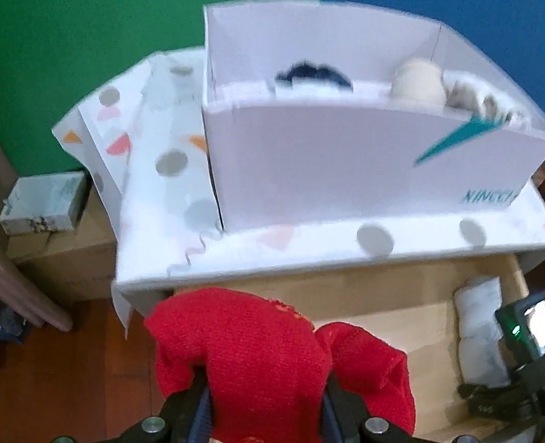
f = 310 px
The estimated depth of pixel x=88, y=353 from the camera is 0.576 m.
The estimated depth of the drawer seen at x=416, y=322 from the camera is 0.335 m.
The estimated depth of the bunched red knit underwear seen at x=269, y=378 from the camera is 0.083 m.
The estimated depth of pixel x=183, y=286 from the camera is 0.218 m.
